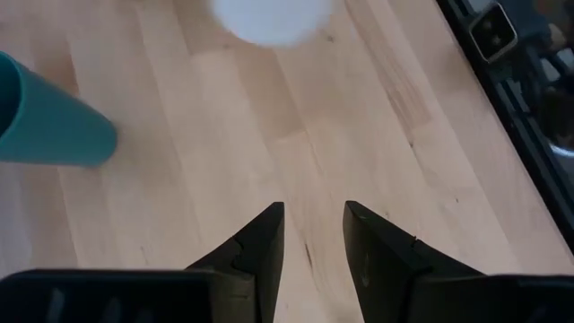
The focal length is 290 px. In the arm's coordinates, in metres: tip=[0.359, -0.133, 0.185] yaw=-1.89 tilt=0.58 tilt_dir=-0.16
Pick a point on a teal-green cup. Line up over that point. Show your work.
Teal-green cup: at (56, 133)
Going straight down, the gripper lands at: (320, 224)
Offset right in the image ≈ -0.216 m
Offset up in the image ≈ 0.074 m
Image right, in the arm's axes = (cos(yaw), sin(yaw)) = (cos(-1.89), sin(-1.89)) = (-0.314, -0.949)
Image up, in the arm's axes = (-sin(yaw), cos(yaw)) = (0.949, -0.314)
Move = offset right · image right + offset up · image up = -0.216 · (-0.314, -0.949) + 0.074 · (0.949, -0.314) = (0.138, 0.182) m
Target = tip + move = (0.359, -0.133) + (0.138, 0.182) = (0.497, 0.049) m
Distance to move = √(0.138² + 0.182²) = 0.228 m
Lined up before moving (within 0.02 m)? 0.228 ≥ 0.02, so no
